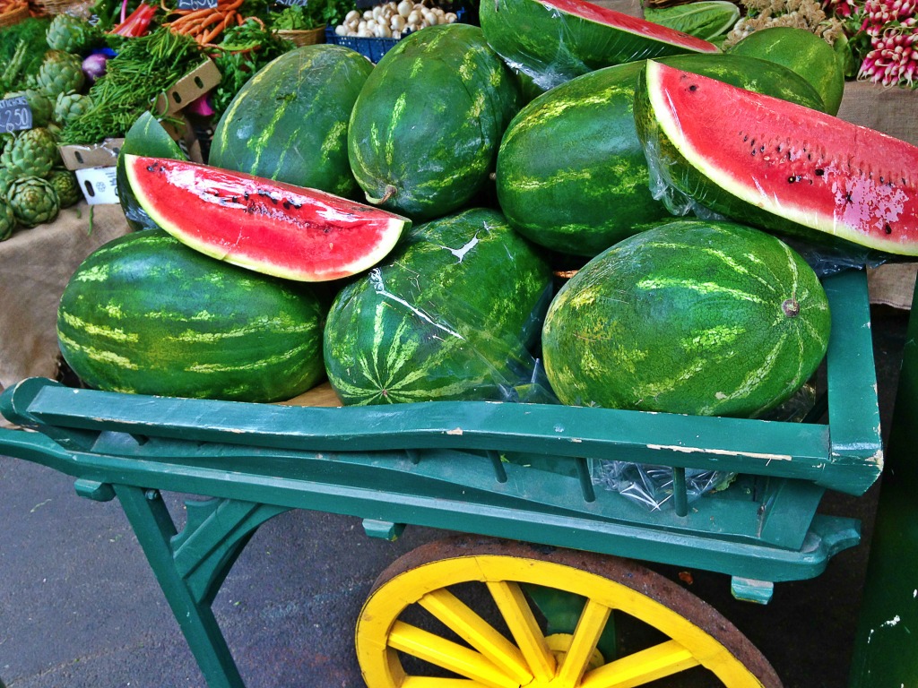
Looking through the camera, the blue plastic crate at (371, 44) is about 2.30 m away.
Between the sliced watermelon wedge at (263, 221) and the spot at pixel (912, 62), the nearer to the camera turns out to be the sliced watermelon wedge at (263, 221).
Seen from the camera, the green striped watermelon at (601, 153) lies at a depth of 1.12 m.
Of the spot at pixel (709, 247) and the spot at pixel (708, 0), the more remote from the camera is the spot at pixel (708, 0).
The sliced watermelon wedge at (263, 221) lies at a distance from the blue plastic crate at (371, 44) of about 1.22 m.
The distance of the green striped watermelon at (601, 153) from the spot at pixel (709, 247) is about 0.19 m.
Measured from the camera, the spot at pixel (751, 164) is 1.05 m away.
